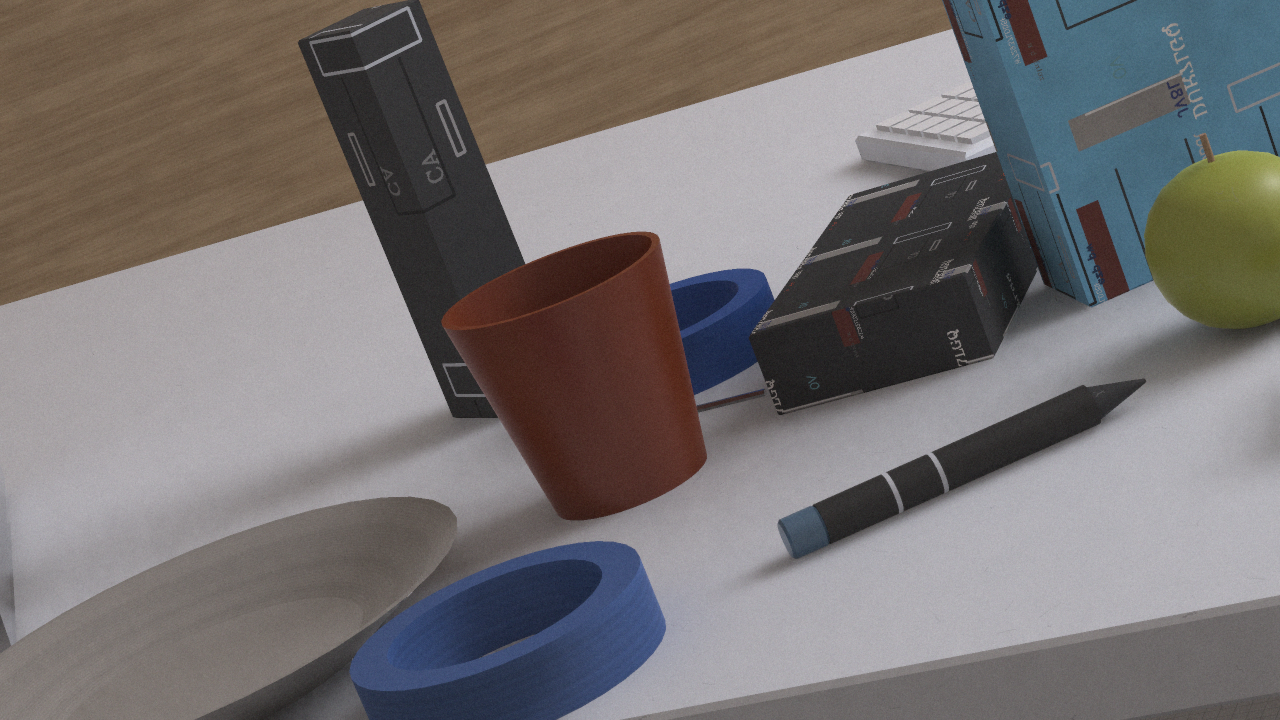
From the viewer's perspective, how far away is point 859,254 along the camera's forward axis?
124.7cm

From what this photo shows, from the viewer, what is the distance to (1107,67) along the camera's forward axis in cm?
116.7

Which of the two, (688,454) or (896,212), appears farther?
(896,212)

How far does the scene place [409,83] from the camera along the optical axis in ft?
4.332

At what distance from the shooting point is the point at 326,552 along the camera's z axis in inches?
47.62

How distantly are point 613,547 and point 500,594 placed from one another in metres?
0.046

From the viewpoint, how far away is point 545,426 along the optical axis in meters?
1.152

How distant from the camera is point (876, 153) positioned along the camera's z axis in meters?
1.535

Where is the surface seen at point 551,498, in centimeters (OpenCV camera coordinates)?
(-3.3, 5.2, 117.9)

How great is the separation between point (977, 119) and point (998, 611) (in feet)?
1.899

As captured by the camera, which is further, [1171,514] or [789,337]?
[789,337]

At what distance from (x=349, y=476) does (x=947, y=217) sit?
0.957ft

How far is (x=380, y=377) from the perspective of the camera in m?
1.510

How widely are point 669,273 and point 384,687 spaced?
52.1 cm

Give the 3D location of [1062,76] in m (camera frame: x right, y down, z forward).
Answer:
(0.157, -0.106, 1.164)

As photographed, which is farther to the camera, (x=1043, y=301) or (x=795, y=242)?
(x=795, y=242)

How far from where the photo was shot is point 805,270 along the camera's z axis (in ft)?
4.118
